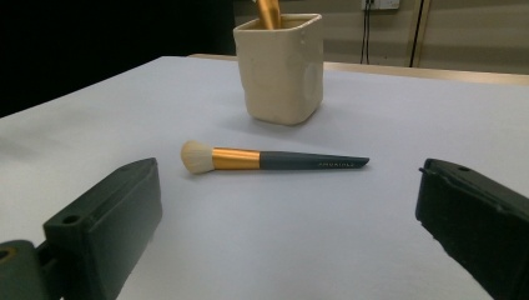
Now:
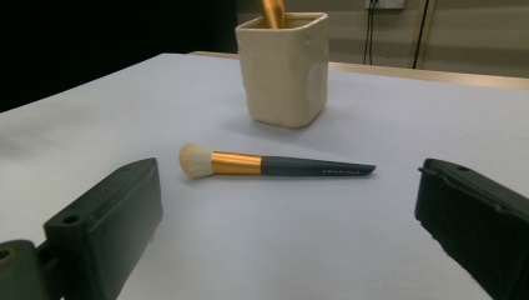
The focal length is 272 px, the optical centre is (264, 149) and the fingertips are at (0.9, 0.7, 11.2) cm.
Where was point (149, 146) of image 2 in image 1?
[151, 145]
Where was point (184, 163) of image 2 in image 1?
[185, 159]
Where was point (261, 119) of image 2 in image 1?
[259, 117]
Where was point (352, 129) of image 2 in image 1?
[348, 125]
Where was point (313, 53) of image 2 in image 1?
[308, 52]
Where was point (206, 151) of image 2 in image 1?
[207, 148]
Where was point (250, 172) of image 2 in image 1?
[250, 166]
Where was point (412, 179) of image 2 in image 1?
[406, 170]
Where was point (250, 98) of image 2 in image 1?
[248, 97]
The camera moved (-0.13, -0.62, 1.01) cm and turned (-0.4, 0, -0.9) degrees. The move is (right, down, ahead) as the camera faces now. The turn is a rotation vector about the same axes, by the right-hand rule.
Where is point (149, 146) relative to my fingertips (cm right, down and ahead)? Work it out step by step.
In image 1: (151, 145)
Lens distortion: small
Corrected for the turn = (151, 145) rotated by (0.4, 0, 0.9) degrees = (151, 141)
Disparity in y = 141 - 146 = -5 px, too small to triangulate
Depth by eye: about 31.5 cm
Right of the camera: about -13.4 cm
Down from the camera: about -0.2 cm
From the fingertips = (right, down, depth) - fingertips = (-13.4, -0.2, 31.5) - (0.9, 0.7, 11.2) = (-14.3, -0.9, 20.3) cm
Between the fingers? no
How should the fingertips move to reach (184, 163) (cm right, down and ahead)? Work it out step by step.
In image 1: (185, 159)
Lens distortion: small
Corrected for the turn = (185, 159) rotated by (0.4, 0, 0.9) degrees = (185, 156)
Disparity in y = 156 - 163 = -7 px, too small to triangulate
Depth by eye: about 24.6 cm
Right of the camera = (x - centre x) * depth / focal length = (184 - 264) * 24.6 / 272 = -7.2 cm
Down from the camera = (y - centre y) * depth / focal length = (163 - 149) * 24.6 / 272 = 1.3 cm
From the fingertips = (right, down, depth) - fingertips = (-7.2, 1.3, 24.6) - (0.9, 0.7, 11.2) = (-8.1, 0.6, 13.4) cm
Between the fingers? no
